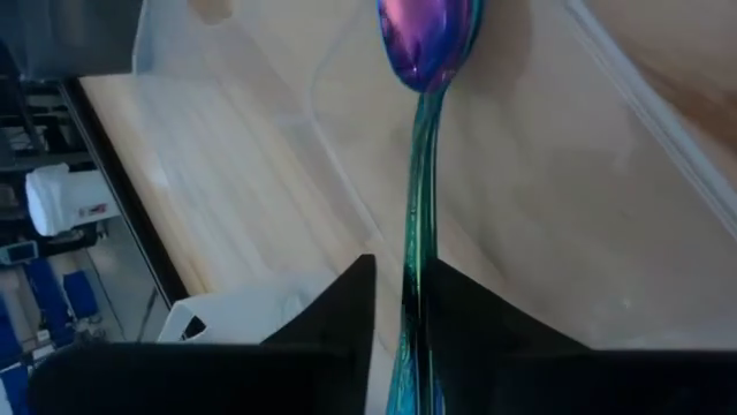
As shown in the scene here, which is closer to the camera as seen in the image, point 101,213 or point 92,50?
point 92,50

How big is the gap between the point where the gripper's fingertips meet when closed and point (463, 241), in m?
0.056

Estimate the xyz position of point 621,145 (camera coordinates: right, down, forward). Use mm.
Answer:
(77, -20, 114)

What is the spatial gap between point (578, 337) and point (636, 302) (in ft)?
0.079

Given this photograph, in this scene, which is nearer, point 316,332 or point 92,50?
point 316,332

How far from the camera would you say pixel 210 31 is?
253 mm

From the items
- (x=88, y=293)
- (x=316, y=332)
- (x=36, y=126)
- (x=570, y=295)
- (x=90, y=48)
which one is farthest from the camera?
(x=88, y=293)

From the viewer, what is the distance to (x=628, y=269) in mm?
119

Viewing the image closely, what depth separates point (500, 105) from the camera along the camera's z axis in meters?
0.136

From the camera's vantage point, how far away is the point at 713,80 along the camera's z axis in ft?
0.321

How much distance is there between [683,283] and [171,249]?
1.355 feet

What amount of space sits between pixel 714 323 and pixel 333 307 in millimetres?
115

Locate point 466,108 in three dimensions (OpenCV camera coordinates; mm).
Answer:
(37, -40, 144)

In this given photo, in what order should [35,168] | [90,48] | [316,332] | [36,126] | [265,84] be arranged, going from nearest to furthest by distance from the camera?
[316,332], [265,84], [90,48], [35,168], [36,126]

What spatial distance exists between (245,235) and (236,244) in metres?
0.019

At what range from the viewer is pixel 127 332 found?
3889mm

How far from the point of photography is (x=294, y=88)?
0.208 metres

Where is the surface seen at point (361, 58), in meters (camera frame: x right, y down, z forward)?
(-0.005, -0.071, 0.173)

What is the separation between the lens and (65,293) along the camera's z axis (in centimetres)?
383.7

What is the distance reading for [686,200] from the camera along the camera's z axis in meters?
0.106

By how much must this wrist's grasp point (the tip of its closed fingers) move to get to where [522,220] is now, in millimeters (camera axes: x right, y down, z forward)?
(46, -16, 29)

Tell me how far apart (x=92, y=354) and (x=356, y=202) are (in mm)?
161

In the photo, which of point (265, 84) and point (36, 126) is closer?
point (265, 84)

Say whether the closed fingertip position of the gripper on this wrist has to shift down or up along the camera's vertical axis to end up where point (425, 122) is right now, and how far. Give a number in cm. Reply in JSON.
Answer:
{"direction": "up", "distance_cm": 4.9}

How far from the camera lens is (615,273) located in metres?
0.122

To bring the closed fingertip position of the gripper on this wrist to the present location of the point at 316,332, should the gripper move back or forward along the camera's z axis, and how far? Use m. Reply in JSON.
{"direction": "back", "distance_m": 0.048}
